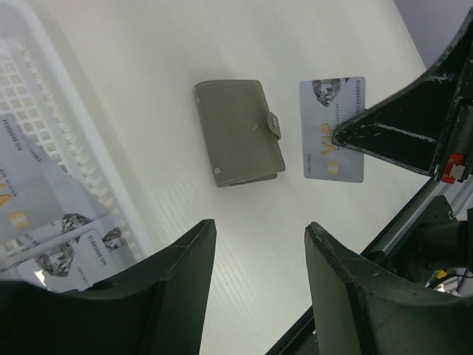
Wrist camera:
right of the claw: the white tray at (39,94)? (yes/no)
no

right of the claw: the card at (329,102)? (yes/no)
yes

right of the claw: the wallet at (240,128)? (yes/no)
no

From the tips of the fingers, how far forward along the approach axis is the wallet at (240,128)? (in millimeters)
approx. 167 millimeters

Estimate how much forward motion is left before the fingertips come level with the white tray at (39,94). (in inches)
approx. 5.2 inches

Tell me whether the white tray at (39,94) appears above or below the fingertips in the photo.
above

